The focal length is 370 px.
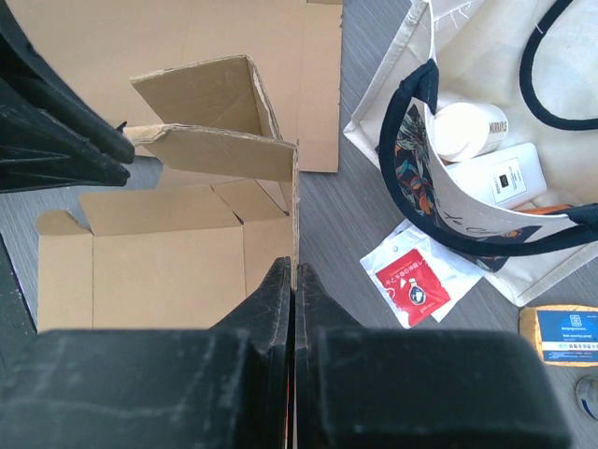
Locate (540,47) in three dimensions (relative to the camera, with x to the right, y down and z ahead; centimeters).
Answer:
(27.5, -20.2, 41.4)

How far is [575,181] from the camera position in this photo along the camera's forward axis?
458 mm

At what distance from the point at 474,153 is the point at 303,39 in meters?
0.32

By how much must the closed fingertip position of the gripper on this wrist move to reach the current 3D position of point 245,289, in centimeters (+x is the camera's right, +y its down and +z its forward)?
(-5.4, 4.9, 22.5)

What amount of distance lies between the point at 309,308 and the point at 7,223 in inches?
20.37

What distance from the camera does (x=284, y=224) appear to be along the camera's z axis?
37.5cm

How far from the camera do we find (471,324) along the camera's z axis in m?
0.47

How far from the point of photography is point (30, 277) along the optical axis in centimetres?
43.9

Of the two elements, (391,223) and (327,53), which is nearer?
(391,223)

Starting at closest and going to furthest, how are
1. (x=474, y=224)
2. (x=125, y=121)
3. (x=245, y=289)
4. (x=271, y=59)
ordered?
1. (x=474, y=224)
2. (x=245, y=289)
3. (x=125, y=121)
4. (x=271, y=59)

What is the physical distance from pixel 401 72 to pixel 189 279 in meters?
0.30

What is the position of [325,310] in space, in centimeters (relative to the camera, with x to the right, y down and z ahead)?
(0.6, 2.2, 9.3)

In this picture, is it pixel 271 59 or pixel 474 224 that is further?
pixel 271 59

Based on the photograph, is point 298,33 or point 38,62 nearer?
point 38,62

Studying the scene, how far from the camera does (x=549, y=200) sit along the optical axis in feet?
1.63

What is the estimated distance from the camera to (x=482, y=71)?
45.8 cm

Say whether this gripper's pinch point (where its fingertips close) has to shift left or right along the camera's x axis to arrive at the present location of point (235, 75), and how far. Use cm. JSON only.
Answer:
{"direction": "left", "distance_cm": 2.8}

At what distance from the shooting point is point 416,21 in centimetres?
30.8

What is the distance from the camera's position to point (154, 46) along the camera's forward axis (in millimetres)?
546

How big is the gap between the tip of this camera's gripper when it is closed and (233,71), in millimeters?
97

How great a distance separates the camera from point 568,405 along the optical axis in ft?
1.48

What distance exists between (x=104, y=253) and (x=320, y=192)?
0.28 m

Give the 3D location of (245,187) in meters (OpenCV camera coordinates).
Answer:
(-0.052, -0.034, 0.344)

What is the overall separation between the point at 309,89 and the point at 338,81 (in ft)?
0.15

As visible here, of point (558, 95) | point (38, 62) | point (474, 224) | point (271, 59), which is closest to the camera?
point (38, 62)

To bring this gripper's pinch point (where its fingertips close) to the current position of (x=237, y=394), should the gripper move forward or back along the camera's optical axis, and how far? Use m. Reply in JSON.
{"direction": "back", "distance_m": 0.110}

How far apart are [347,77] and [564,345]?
0.46 metres
